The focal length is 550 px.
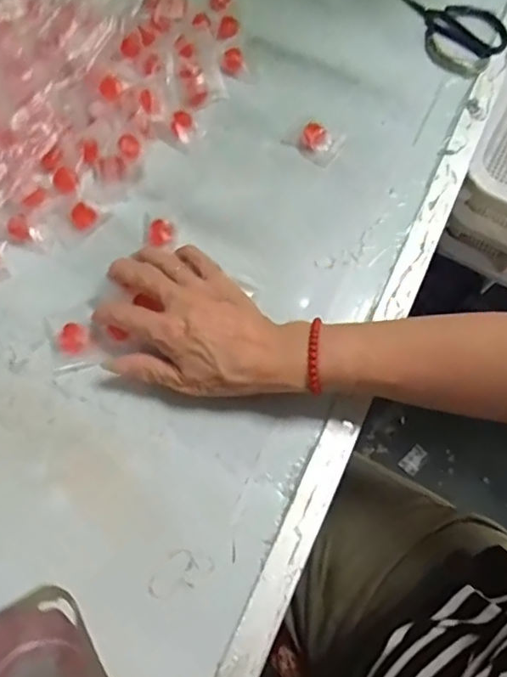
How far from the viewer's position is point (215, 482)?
1.296 ft

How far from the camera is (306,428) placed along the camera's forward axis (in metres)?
0.407

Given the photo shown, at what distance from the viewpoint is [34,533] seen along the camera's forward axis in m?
0.377

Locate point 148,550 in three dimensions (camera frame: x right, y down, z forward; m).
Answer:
(-0.072, 0.146, 0.376)

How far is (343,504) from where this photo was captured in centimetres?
48.4

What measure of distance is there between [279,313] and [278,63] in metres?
0.266

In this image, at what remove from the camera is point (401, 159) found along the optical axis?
1.661 ft

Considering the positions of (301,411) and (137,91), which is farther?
(137,91)

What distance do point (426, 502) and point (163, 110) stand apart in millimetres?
429

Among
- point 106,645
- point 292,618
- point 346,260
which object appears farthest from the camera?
point 292,618

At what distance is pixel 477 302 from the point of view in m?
0.775

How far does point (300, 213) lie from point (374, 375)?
0.185 metres

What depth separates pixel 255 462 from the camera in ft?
1.309

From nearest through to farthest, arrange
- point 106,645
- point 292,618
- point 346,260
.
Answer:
point 106,645 → point 346,260 → point 292,618

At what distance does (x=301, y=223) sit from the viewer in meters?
0.474

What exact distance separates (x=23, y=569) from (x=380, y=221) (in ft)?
1.255

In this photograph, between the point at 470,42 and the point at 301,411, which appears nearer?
the point at 301,411

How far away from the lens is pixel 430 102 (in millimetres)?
532

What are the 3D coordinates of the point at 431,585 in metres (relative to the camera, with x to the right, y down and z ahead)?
(0.126, 0.174, 0.387)

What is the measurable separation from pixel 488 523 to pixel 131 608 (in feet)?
1.122

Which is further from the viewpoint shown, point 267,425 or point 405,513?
point 405,513

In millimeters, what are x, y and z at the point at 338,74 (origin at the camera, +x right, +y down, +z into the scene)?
(81, -252, 531)

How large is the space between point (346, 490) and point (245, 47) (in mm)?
425
